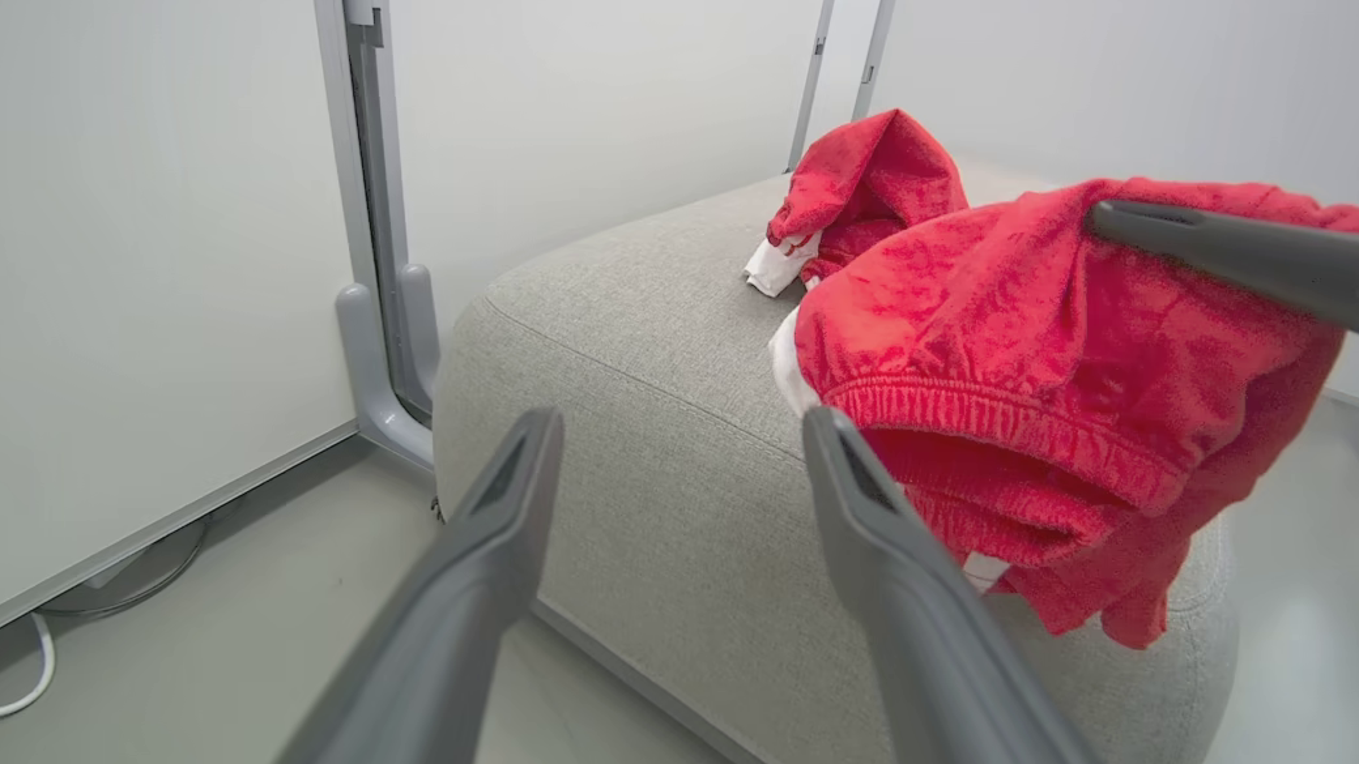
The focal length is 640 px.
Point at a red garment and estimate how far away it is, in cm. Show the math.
Location: (1073, 388)
Edge pixels: (922, 222), (1273, 459)
Size in the image = sqrt((1273 - 922)^2 + (459 - 222)^2) = 424 px
Real size: about 12.1 cm
Depth = focal length * real size / size in the image = 640 * 12.1 / 424 = 18.3 cm
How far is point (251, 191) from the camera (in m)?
0.544
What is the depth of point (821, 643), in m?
0.354
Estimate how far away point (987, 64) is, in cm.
121.6
